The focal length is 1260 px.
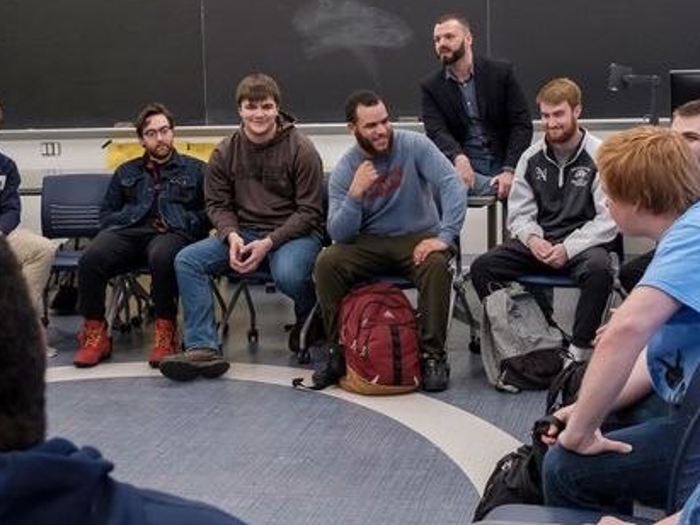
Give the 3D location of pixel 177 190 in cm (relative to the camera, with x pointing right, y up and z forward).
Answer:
(-88, 37, 643)

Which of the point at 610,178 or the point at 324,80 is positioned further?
the point at 324,80

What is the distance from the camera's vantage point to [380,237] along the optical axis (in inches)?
230

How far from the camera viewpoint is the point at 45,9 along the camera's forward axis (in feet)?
28.1

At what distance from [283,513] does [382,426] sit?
1056 mm

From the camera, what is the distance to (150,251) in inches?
245

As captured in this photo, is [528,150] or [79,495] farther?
[528,150]

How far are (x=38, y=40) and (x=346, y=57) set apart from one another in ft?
7.14

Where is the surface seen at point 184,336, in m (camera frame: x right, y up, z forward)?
(-0.79, -0.36, 6.02)

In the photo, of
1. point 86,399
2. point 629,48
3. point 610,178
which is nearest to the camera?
point 610,178

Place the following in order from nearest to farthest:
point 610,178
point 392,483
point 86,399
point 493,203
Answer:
1. point 610,178
2. point 392,483
3. point 86,399
4. point 493,203

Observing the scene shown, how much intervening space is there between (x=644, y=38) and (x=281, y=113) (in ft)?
8.87

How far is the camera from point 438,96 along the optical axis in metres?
6.87

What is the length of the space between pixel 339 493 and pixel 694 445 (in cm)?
198

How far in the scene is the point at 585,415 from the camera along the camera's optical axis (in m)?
2.66

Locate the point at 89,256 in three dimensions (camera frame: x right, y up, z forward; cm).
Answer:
(-130, 3, 625)

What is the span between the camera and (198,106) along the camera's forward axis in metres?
8.42

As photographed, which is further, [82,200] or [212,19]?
[212,19]

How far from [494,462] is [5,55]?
555 cm

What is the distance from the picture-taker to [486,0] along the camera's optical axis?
7.96 meters

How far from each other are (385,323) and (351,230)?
532mm

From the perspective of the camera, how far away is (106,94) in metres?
8.55

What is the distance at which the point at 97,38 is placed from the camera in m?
8.50
